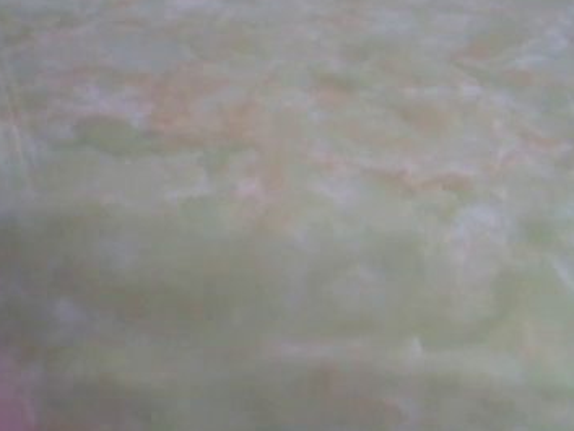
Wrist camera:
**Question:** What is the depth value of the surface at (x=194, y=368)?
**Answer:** Close to 199 millimetres.

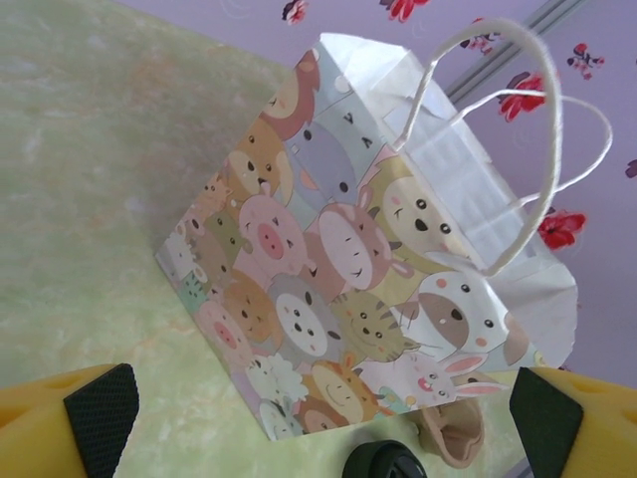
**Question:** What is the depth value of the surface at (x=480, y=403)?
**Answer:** Close to 583 millimetres.

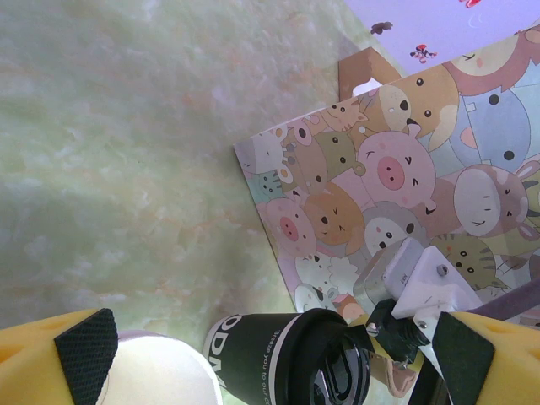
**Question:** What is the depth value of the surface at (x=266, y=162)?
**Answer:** Close to 329 millimetres.

